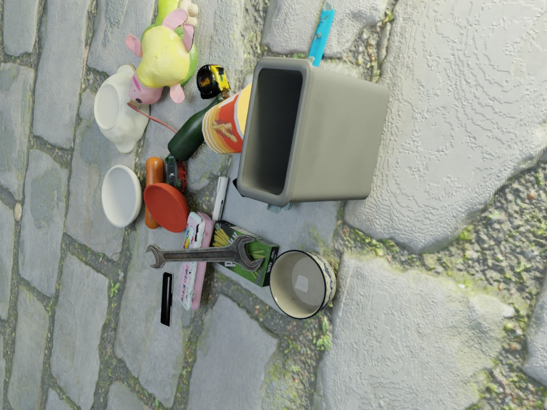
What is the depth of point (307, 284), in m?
0.859
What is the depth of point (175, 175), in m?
1.110
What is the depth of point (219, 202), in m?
1.048
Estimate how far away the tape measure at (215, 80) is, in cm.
104.7
